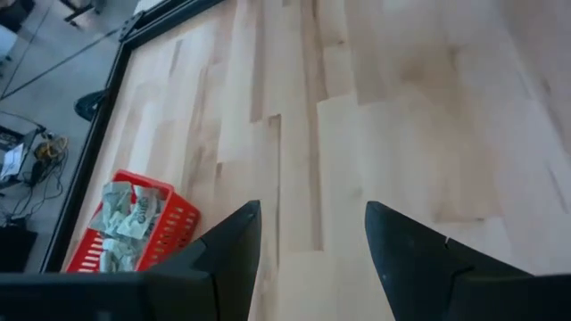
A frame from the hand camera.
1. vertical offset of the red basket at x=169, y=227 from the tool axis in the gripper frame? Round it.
It's 4 in down in the gripper's frame.
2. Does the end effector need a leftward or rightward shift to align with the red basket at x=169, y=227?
Left, no doubt.
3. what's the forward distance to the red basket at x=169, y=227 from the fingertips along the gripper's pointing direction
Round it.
The red basket at x=169, y=227 is 6 in ahead.
